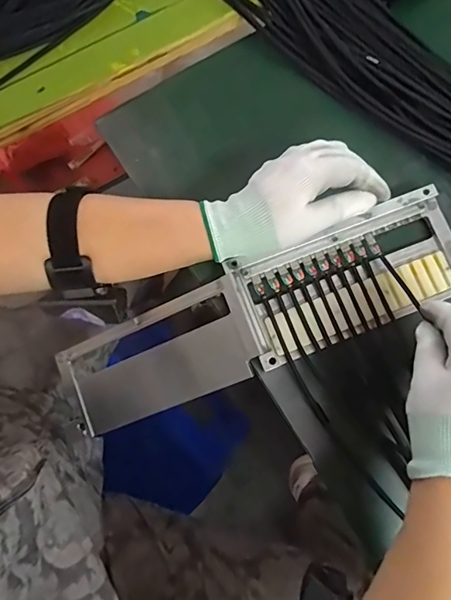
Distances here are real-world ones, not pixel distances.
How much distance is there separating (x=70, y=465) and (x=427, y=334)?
34.4cm

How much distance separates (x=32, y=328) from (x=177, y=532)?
279 mm

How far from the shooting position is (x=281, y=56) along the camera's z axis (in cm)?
41.1

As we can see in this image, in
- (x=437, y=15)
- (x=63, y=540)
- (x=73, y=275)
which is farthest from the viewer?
(x=437, y=15)

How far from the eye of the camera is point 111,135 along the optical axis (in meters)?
0.408

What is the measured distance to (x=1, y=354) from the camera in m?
0.517

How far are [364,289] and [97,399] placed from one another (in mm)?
268

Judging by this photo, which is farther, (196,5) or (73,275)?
(196,5)

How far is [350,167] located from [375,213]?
58 millimetres

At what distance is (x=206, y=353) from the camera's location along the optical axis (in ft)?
1.262

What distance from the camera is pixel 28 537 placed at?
0.269 metres

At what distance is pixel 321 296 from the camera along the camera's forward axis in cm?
38.3

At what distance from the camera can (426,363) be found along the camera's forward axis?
31.8cm

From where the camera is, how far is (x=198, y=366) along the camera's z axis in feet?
1.270

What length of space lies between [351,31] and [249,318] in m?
0.288

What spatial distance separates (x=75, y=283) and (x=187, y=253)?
0.308 feet

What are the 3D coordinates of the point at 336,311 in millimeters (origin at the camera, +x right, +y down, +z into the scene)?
(95, 10, 379)

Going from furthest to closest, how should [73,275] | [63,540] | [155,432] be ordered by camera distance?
[155,432] → [73,275] → [63,540]

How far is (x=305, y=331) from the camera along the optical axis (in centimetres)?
37.8

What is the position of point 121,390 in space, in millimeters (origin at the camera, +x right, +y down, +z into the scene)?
(-97, 84, 415)

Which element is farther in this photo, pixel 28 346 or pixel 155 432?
pixel 155 432

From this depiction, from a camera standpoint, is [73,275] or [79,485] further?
[79,485]

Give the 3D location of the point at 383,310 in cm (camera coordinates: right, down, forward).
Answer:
(13.7, 0.9, 38.0)
